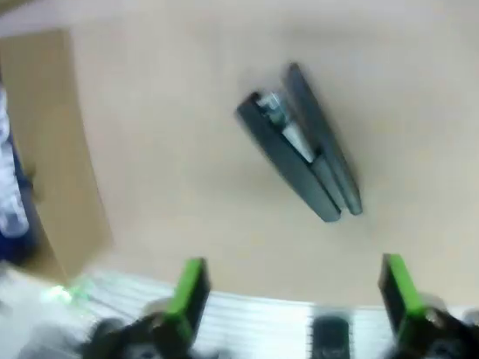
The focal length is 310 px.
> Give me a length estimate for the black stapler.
10.8 centimetres.
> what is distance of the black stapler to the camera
21.7 centimetres.
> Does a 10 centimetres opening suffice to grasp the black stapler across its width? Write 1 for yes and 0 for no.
1
